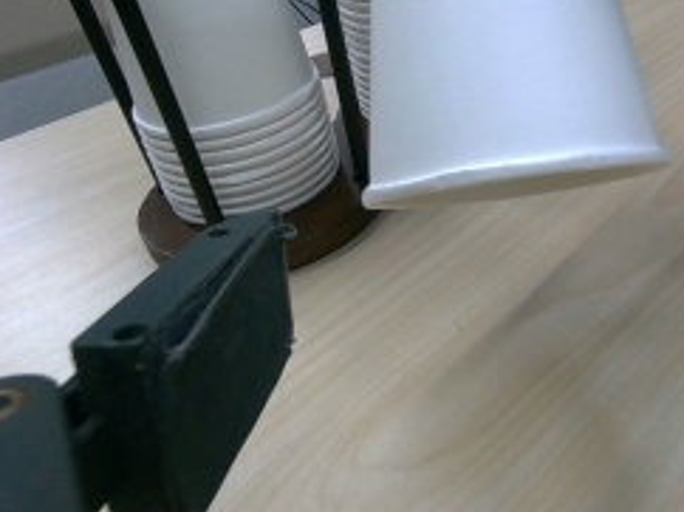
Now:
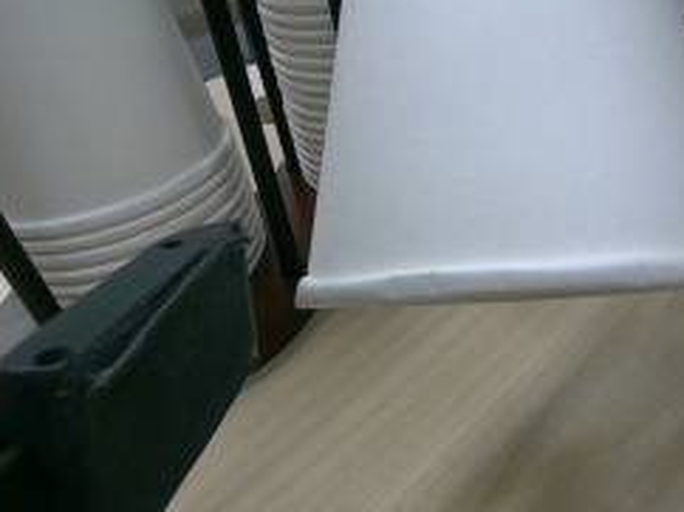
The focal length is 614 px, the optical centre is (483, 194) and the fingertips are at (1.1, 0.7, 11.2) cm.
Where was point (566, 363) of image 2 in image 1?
[574, 239]
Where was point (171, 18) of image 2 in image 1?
out of view
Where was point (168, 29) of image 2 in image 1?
out of view
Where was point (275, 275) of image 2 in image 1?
[350, 182]
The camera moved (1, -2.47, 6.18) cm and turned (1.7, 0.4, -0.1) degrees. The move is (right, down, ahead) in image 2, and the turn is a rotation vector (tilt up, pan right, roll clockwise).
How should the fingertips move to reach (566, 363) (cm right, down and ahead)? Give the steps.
In image 1: (574, 239)
Lens distortion: small
Corrected for the turn = (574, 239) rotated by (-1.7, -0.4, 0.1) degrees = (570, 257)
Disparity in y = 257 - 363 = -106 px
Pixels from centre = 257 - 194 = 63 px
Depth = (focal length * move down - pixels from centre * move ahead) / disparity = (614 * (-2.47) - 63 * 6.18) / (-106) = (-1516.58 - 389.34) / (-106) = -1905.92 / (-106) = 18.0 cm
Right of the camera = (x - centre x) * depth / focal length = (566 - 483) * 18.0 / 614 = 2.4 cm
Down from the camera = (y - centre y) * depth / focal length = (363 - 194) * 18.0 / 614 = 5.0 cm
From the fingertips = (right, down, depth) - fingertips = (2.4, 5.0, 18.0) - (1.1, 0.7, 11.2) = (1.3, 4.3, 6.8) cm
Would closing now pinch that exact spot? no
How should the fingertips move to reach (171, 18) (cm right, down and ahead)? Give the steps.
In image 1: out of view, so can't triangulate
Estimated depth ≈ 17.4 cm
Right of the camera = (x - centre x) * depth / focal length = (171 - 483) * 17.4 / 614 = -8.8 cm
Down from the camera = (y - centre y) * depth / focal length = (18 - 194) * 17.4 / 614 = -5.0 cm
From the fingertips = (right, down, depth) - fingertips = (-8.8, -5.0, 17.4) - (1.1, 0.7, 11.2) = (-9.9, -5.7, 6.2) cm
Would closing now pinch that exact spot? no
